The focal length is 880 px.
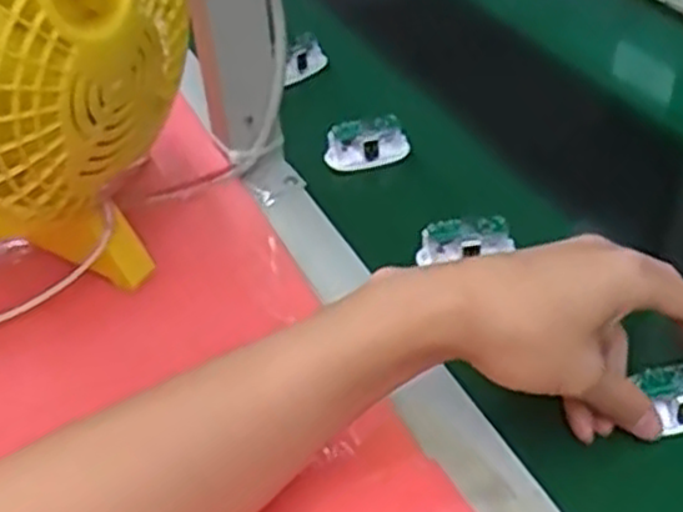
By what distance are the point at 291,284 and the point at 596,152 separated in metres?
1.10

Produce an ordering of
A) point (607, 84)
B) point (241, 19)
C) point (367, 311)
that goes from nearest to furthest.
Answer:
point (367, 311)
point (241, 19)
point (607, 84)

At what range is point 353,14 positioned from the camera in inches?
62.79

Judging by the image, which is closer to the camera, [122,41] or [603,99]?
[122,41]

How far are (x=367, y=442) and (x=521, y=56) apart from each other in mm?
1302

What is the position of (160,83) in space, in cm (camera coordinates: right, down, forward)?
(-9.3, -8.9, 45.5)

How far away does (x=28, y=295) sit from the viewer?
0.49 metres

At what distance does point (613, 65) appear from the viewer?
1421mm

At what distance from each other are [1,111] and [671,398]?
33.3 centimetres

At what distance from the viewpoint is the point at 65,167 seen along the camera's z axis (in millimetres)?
414

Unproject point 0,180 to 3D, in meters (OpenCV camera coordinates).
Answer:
(-0.151, -0.033, 0.396)

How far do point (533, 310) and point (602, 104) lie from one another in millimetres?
1189

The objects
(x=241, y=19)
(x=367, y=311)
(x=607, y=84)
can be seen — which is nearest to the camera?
(x=367, y=311)

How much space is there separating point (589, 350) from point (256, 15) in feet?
0.95

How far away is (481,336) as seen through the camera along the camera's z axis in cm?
37.2

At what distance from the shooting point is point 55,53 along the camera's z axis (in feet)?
1.25

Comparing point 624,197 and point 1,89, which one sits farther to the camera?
point 624,197

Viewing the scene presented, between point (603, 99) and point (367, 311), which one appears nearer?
point (367, 311)

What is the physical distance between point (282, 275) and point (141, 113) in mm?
124

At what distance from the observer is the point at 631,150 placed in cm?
144.5

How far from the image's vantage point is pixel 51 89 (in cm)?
38.6

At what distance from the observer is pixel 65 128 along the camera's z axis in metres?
0.40

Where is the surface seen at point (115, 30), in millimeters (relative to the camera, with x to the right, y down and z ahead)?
(-103, -103, 406)
